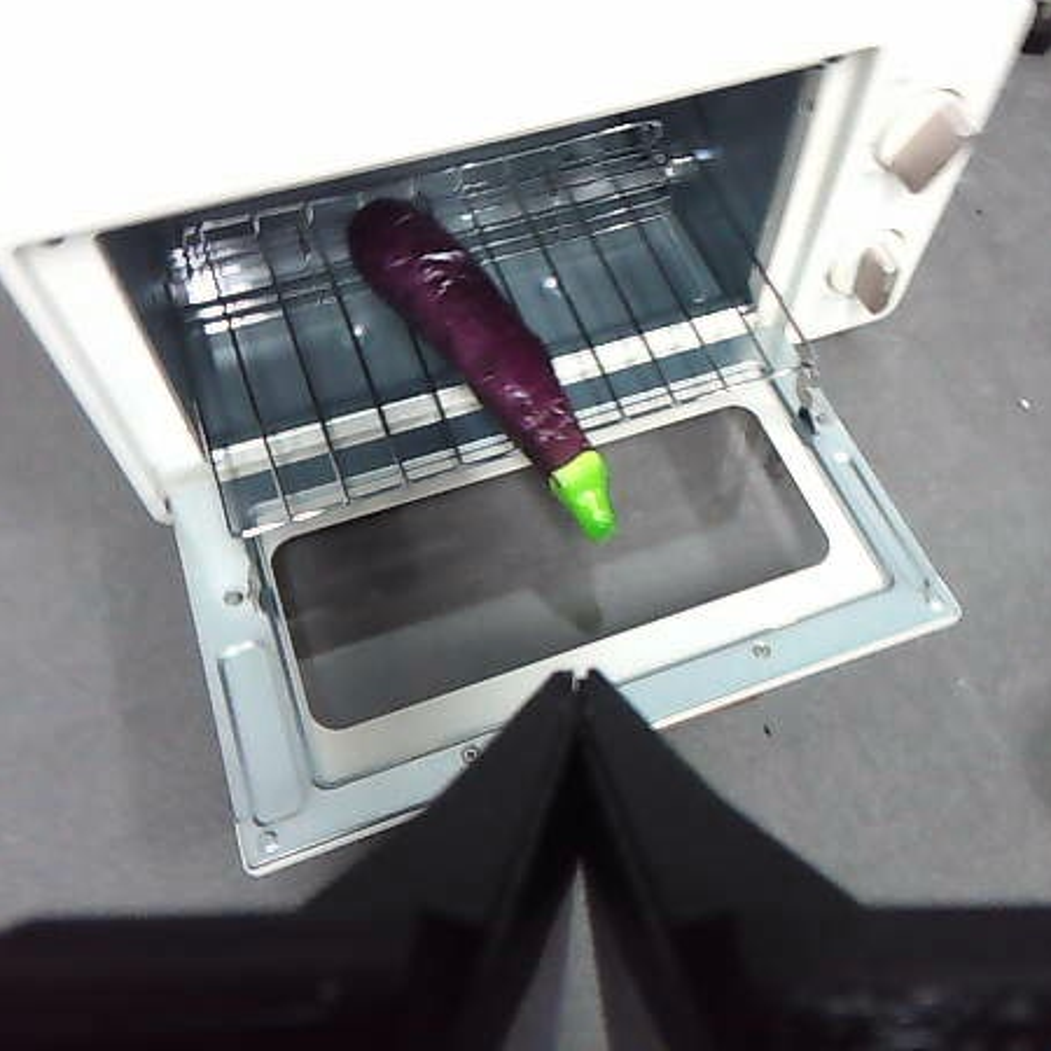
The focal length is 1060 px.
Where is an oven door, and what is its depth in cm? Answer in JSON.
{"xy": [536, 608], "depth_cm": 47.6}
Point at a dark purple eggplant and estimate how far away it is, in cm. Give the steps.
Location: (470, 332)
Opposite edges: (364, 206), (609, 486)
Span in the image = sqrt((609 - 364)^2 + (486 - 206)^2) = 372 px
True span: about 15.2 cm
Depth = focal length * true span / span in the image = 1060 * 15.2 / 372 = 43.3 cm
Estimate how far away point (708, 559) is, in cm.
49.2
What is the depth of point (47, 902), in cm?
40.7
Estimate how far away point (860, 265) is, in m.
0.47
